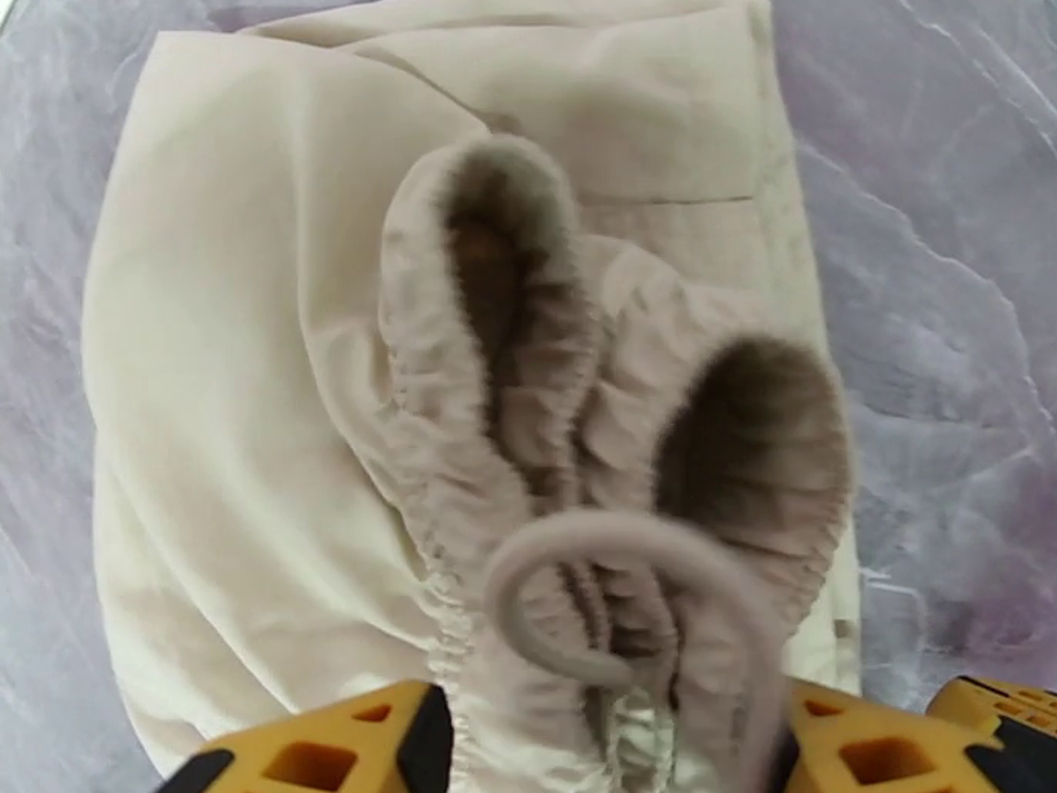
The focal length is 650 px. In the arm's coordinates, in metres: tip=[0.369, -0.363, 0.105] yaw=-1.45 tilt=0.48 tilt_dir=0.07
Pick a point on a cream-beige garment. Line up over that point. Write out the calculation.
Cream-beige garment: pixel (262, 576)
Spot straight below the gripper: (594, 552)
Gap right in the image ≈ -0.096 m
Gap up in the image ≈ -0.006 m
Image right, in the arm's axes = (cos(yaw), sin(yaw)) = (cos(-1.45), sin(-1.45)) = (0.121, -0.993)
Image up, in the arm's axes = (-sin(yaw), cos(yaw)) = (0.993, 0.121)
Move = gap right × image right + gap up × image up = -0.096 × (0.121, -0.993) + (-0.006) × (0.993, 0.121) = (-0.018, 0.095) m
Target = tip + move = (0.369, -0.363) + (-0.018, 0.095) = (0.351, -0.268) m
Length of the move = √((-0.018)² + 0.095²) = 0.097 m
Lined up before moving (within 0.02 m)? 0.097 ≥ 0.02, so no
